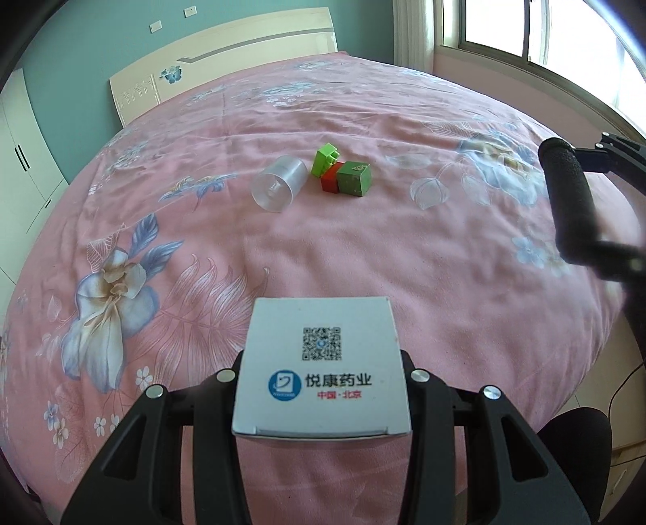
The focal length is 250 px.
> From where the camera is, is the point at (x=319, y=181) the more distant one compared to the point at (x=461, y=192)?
yes
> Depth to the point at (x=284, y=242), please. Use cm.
roughly 22.8 centimetres
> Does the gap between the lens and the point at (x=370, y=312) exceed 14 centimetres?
no
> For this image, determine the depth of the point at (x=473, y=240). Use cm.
roughly 20.6 centimetres
